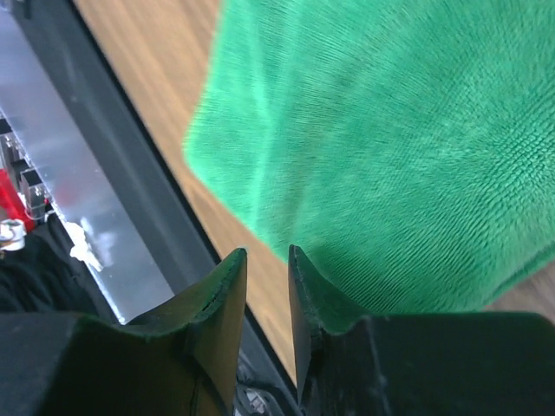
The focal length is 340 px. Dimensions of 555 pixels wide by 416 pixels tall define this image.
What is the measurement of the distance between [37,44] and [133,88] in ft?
0.63

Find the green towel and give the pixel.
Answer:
[390, 130]

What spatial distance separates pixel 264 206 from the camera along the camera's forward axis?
184 mm

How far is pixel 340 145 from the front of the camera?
0.14 metres

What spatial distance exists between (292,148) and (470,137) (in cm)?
7.4

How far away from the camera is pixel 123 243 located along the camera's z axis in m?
0.44

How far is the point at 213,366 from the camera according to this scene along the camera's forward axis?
0.263ft

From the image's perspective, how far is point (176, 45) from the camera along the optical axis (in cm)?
19.1

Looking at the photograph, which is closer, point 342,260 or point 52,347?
point 52,347

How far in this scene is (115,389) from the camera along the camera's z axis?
0.04 metres

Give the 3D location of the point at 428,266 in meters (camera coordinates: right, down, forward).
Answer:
(0.057, 0.021, 0.131)

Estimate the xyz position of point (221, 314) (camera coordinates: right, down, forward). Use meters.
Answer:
(-0.015, 0.027, 0.089)

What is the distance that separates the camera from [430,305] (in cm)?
13.4

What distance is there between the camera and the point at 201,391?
0.229ft

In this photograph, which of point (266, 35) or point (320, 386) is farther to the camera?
point (266, 35)

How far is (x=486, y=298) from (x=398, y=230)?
0.04 metres

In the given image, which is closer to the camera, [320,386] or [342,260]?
[320,386]

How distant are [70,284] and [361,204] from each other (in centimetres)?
95.8
